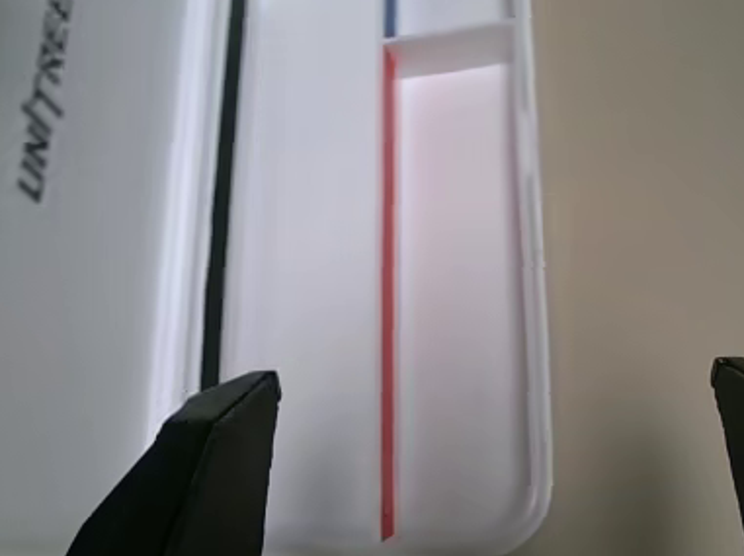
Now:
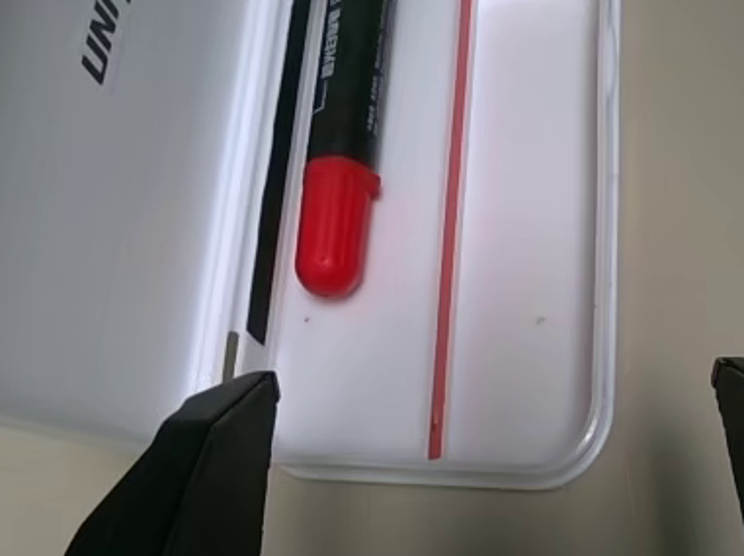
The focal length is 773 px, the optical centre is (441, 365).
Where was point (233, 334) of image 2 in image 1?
hidden
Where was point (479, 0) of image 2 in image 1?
[401, 82]
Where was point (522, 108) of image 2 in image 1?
[448, 190]
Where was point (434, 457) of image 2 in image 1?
[386, 538]
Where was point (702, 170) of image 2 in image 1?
[620, 243]
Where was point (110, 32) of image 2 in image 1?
[44, 150]
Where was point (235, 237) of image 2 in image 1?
[179, 331]
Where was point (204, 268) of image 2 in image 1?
[150, 365]
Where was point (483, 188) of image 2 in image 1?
[416, 270]
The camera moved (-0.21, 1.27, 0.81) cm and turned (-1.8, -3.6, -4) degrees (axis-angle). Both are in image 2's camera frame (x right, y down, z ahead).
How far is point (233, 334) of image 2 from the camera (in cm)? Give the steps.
In image 1: hidden, so can't triangulate
Depth by eye ≈ 18.2 cm
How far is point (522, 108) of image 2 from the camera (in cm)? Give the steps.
In image 1: (448, 190)
Lens distortion: small
Without the rotation = (448, 190) rotated by (1.8, 3.6, 4) degrees = (510, 166)
Disparity in y = 166 − 108 = 58 px
Pixels from centre = 166 − 365 = -199 px
Depth = (focal length × move down − pixels from centre × move ahead) / disparity = (773 × 1.27 − (-199) × 0.81) / 58 = (981.71 − (-161.19)) / 58 = 1142.9 / 58 = 19.7 cm
